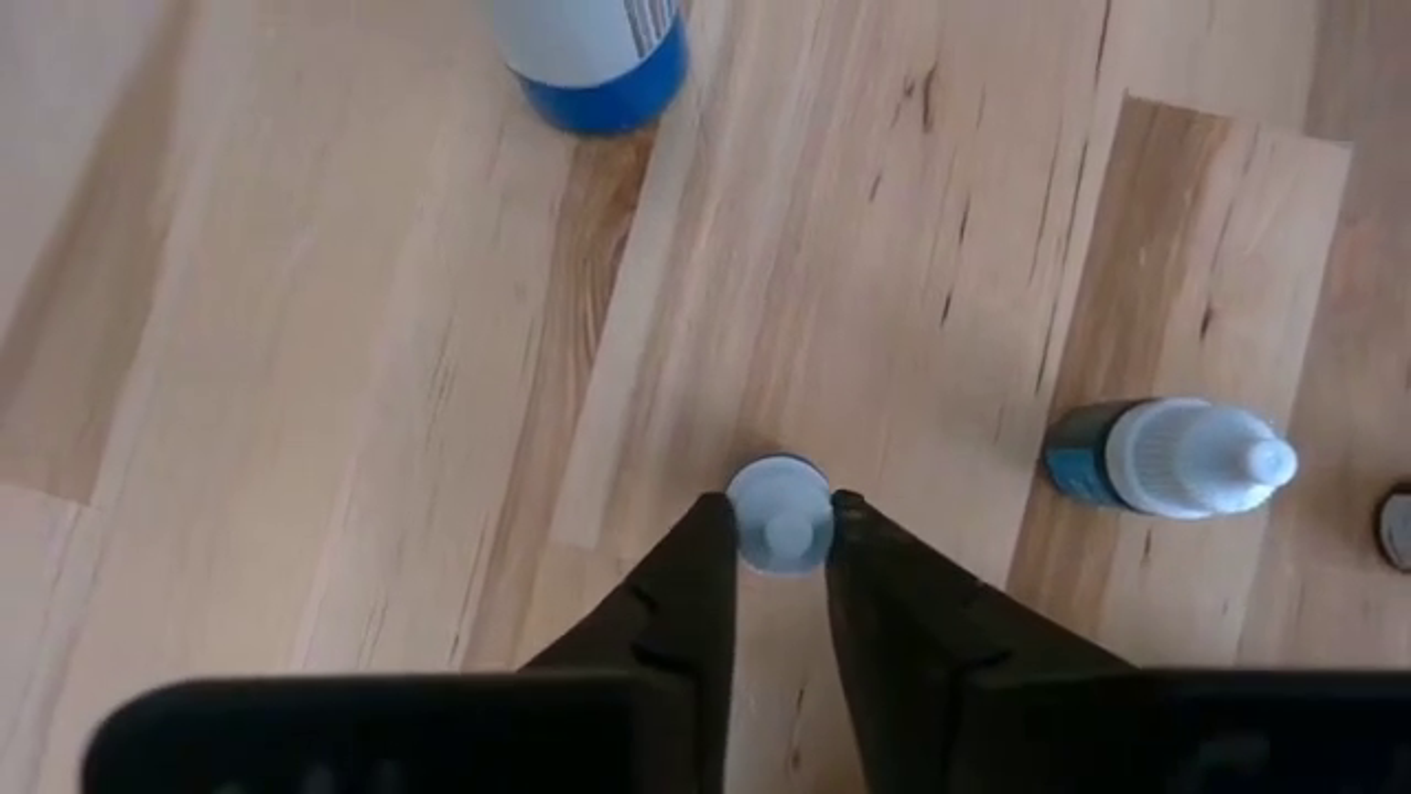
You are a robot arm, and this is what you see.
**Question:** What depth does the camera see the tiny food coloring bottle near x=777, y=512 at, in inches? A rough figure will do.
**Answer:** 4 in

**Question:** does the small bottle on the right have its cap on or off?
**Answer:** it has its white cap on.

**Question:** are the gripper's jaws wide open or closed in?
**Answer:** they're mostly closed, with just a small gap between the tips.

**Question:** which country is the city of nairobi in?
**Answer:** nairobi is in kenya.

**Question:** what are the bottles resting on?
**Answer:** a light wooden surface

